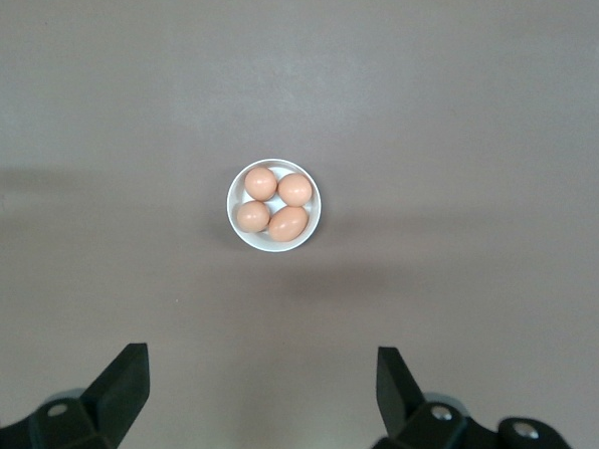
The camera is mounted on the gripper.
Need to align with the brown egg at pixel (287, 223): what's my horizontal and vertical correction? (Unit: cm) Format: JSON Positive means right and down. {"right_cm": 0.9, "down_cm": -0.8}
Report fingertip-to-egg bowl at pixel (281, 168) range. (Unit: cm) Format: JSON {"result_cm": 36.3}
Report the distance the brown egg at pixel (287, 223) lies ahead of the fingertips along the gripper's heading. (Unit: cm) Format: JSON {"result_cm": 33.0}
